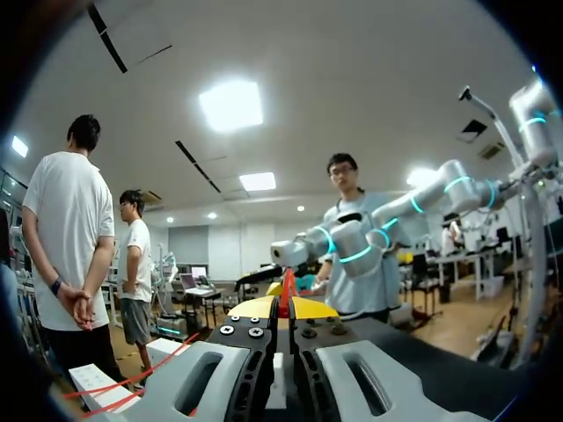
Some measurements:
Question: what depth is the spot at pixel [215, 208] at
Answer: About 426.5 centimeters.

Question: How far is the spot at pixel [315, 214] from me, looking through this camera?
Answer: About 517.0 centimeters.

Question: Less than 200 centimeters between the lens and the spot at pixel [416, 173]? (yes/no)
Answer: No.

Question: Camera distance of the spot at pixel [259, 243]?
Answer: About 494.5 centimeters.

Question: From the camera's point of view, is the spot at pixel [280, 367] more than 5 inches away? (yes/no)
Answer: Yes.

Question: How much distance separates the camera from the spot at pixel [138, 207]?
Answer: About 116.8 centimeters.

